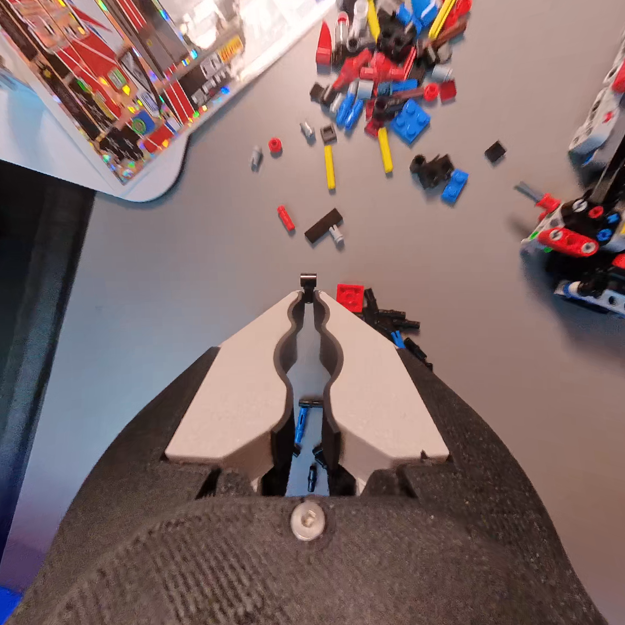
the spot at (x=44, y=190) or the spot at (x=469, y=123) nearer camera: The spot at (x=469, y=123)
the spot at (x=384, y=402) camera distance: 0.077 m
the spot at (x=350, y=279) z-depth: 0.182 m
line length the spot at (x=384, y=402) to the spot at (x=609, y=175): 0.177 m
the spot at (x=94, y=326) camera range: 0.201 m
